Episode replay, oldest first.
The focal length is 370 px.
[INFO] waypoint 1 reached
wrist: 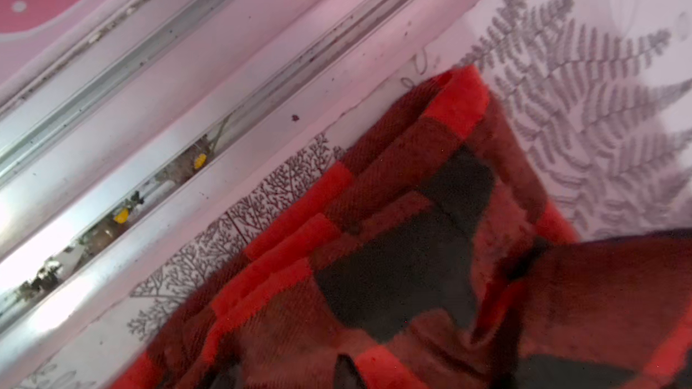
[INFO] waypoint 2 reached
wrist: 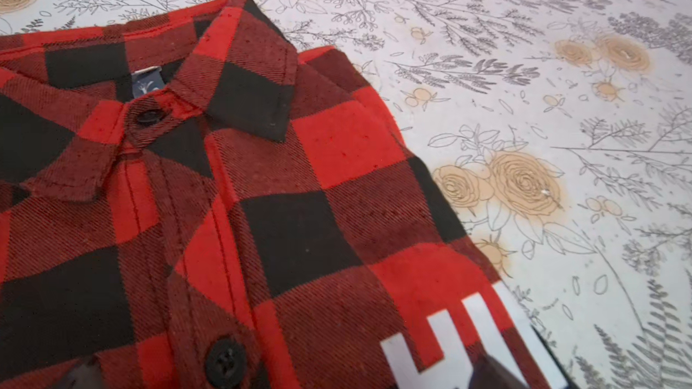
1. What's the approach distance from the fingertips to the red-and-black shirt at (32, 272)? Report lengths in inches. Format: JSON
{"value_in": 2.1}
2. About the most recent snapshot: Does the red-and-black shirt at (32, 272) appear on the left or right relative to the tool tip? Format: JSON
{"value": "left"}
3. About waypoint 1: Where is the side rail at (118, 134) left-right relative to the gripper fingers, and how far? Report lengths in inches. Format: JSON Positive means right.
{"right_in": -1.9}
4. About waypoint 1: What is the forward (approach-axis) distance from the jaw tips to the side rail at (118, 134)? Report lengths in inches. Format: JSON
{"value_in": 1.5}
